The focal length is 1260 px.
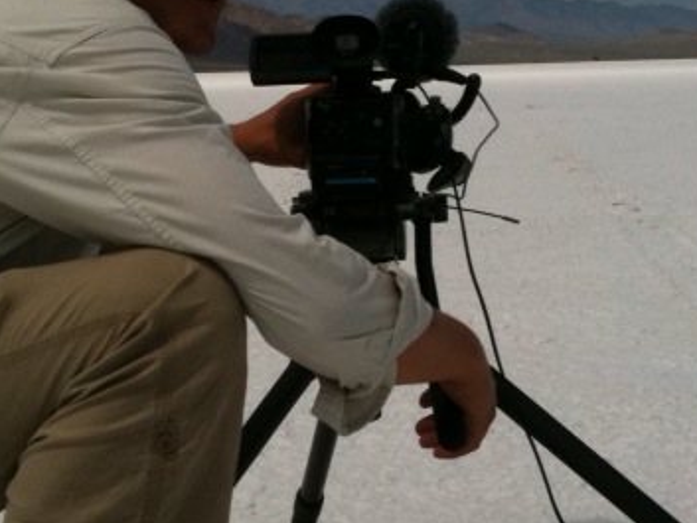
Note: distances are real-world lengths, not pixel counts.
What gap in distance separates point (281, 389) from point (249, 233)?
2.06 feet

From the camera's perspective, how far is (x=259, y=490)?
8.29 feet

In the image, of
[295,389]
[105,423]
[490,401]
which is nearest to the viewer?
[105,423]

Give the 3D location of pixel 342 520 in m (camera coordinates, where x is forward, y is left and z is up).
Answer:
(2.37, 0.01, -0.48)

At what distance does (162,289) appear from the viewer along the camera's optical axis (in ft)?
3.98

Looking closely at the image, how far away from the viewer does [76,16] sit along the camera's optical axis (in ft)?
4.12

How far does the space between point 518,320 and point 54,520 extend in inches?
106

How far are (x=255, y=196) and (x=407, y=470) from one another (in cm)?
147

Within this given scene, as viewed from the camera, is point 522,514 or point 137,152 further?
point 522,514

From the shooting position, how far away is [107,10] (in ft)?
4.19

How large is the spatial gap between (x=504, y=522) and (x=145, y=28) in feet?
4.54

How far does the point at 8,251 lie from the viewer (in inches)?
55.4

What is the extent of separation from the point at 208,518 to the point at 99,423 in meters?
0.15

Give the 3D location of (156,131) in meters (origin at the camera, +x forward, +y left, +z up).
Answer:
(1.21, 0.18, 0.13)

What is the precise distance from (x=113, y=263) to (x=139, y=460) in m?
0.19

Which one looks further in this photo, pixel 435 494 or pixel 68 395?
pixel 435 494

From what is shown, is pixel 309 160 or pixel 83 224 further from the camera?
pixel 309 160

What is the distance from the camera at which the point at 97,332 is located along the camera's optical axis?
3.97 ft

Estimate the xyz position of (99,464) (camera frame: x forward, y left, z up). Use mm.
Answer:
(1207, 235, -191)

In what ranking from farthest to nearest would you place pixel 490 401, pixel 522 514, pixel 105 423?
pixel 522 514 → pixel 490 401 → pixel 105 423

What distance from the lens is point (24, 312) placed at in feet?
4.08

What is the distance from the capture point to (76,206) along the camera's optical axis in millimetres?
1227

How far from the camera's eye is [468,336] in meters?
1.48
